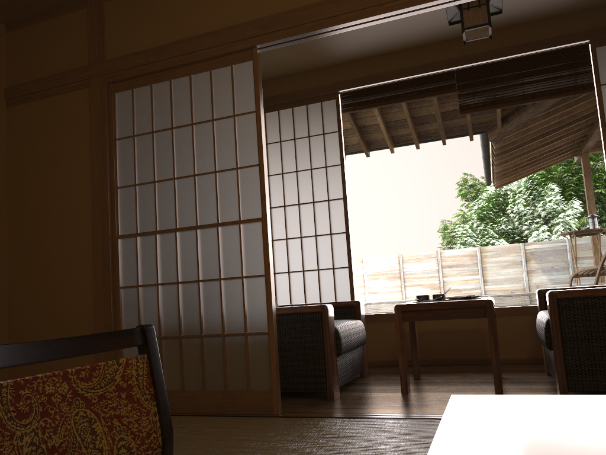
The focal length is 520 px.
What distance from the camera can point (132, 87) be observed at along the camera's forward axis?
10.3ft

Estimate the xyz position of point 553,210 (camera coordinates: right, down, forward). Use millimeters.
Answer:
(6442, -720, 13518)

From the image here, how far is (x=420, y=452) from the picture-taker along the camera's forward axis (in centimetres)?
188

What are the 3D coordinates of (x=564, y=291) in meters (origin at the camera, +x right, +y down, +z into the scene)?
(1.26, 0.26, 2.53)

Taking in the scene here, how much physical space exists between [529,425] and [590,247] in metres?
9.48

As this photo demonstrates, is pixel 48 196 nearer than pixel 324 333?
No

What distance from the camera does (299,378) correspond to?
2.96 metres

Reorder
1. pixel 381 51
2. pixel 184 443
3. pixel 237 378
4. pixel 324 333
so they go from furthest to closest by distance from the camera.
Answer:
pixel 237 378 → pixel 381 51 → pixel 324 333 → pixel 184 443

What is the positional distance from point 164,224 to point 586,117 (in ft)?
17.3

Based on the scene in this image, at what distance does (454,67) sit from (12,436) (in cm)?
401

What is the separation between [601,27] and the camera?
376 cm

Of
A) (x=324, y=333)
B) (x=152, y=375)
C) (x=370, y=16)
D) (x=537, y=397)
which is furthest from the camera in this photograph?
(x=324, y=333)

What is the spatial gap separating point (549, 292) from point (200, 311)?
5.86 feet

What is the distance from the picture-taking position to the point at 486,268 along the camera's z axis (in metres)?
9.67

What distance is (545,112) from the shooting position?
5.40m

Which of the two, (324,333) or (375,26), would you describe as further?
(375,26)

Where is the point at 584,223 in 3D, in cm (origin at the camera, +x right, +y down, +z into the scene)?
(778, -41, 1447)

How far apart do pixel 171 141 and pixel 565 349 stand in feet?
17.9

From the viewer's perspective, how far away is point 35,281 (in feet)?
10.6

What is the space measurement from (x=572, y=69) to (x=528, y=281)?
6.22m

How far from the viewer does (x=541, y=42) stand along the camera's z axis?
12.8 feet

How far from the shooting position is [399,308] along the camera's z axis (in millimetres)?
3001

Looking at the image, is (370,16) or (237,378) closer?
(370,16)
